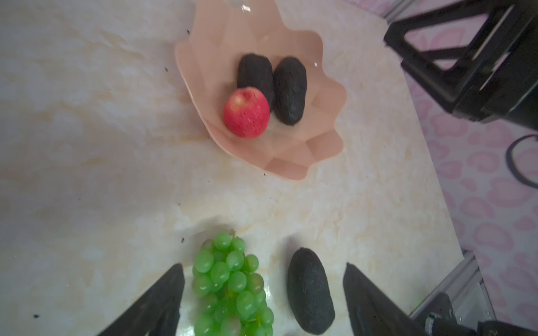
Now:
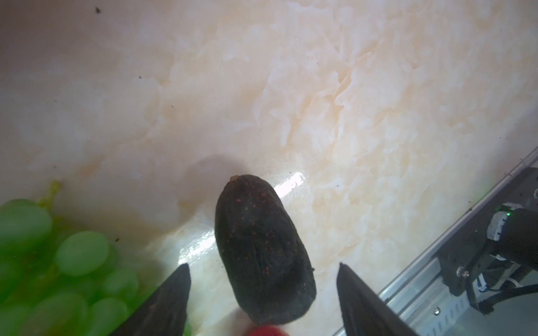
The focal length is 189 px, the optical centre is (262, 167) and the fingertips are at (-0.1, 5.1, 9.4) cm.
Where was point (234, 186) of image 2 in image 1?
[302, 252]
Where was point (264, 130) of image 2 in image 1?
[308, 230]
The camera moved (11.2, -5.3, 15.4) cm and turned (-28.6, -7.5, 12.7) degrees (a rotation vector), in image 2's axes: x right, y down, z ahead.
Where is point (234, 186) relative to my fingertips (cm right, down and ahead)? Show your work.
In image 1: (302, 252)
Lens distortion: small
With the camera's turn undone = (302, 252) rotated by (28.6, 7.5, -12.7) degrees = (332, 141)
Disparity in x = 332 - 234 = 98 px
Pixels from centre = 332 - 262 = 70 px
Depth = (focal length · move right - pixels from centre · move ahead) / disparity = (189 · 11.2 - 70 · 15.4) / 98 = (2116.8 - 1078) / 98 = 1038.8 / 98 = 10.6 cm
Right of the camera = (x - centre x) · depth / focal length = (234 - 262) · 10.6 / 189 = -1.6 cm
Down from the camera = (y - centre y) · depth / focal length = (186 - 167) · 10.6 / 189 = 1.1 cm
From the fingertips = (right, down, depth) - fingertips = (-1.6, 1.1, 10.6) - (-0.1, 5.1, 9.4) = (-1.5, -4.0, 1.2) cm
If I closed now, would that point be between the fingertips? no
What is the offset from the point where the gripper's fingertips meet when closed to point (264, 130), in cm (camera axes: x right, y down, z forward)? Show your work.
In image 1: (308, 230)
Lens distortion: small
With the camera's turn undone = (308, 230) rotated by (28.6, 7.5, -12.7) degrees = (337, 120)
Disparity in x = 337 - 264 = 73 px
Pixels from centre = 337 - 262 = 75 px
Depth = (focal length · move right - pixels from centre · move ahead) / disparity = (189 · 11.2 - 75 · 15.4) / 73 = (2116.8 - 1155) / 73 = 961.8 / 73 = 13.2 cm
Right of the camera ≈ 0.1 cm
Down from the camera ≈ -2.4 cm
From the fingertips = (right, down, depth) - fingertips = (0.1, -2.4, 13.2) - (-0.1, 5.1, 9.4) = (0.2, -7.5, 3.8) cm
If I closed now, would that point be between the fingertips? no
